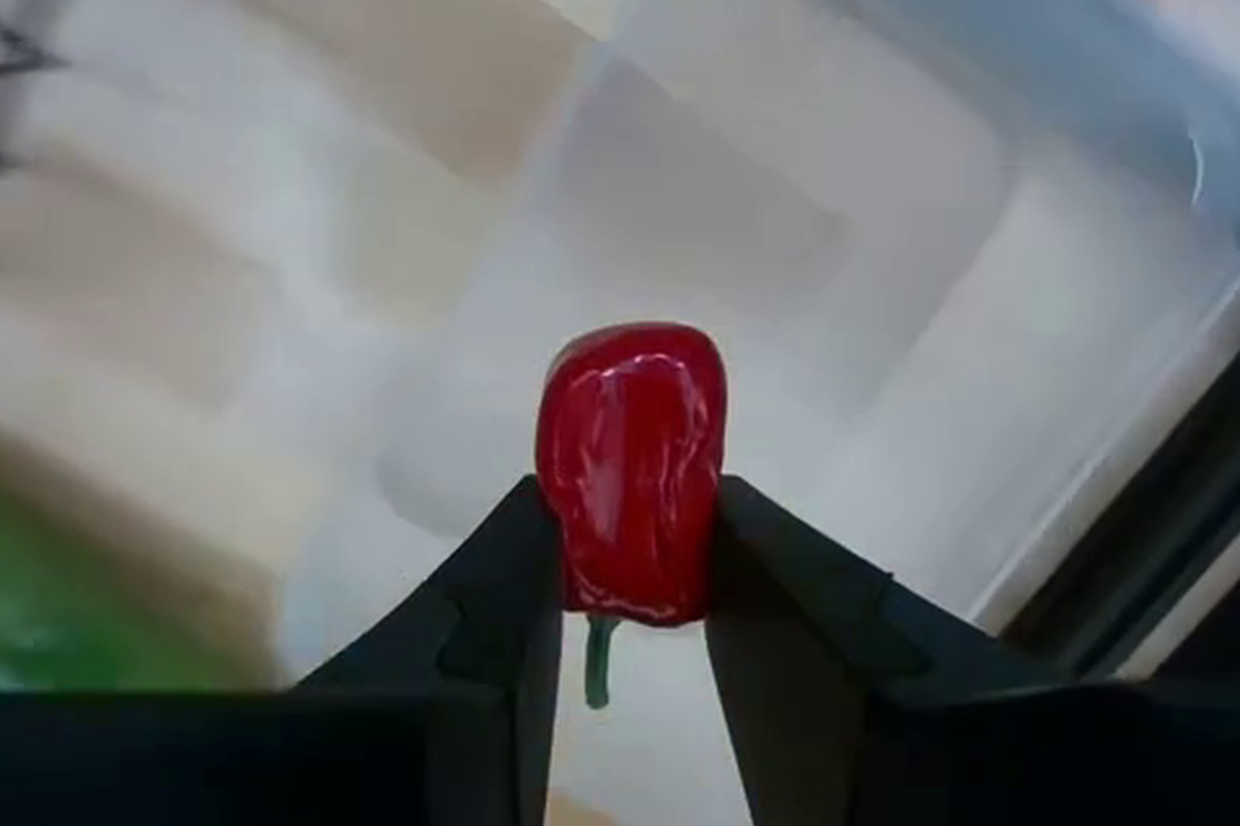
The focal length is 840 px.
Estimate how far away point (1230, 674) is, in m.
0.26
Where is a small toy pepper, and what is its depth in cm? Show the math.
Position in the image: (632, 467)
Endpoints: (551, 511), (714, 519)
Span in pixels = √((714 − 551)² + (519 − 511)²) = 163 px
Real span ≈ 1.9 cm
Distance = focal length × real span / span in pixels = 840 × 1.9 / 163 = 9.8 cm
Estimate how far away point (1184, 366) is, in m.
0.23
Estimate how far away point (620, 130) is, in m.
0.20
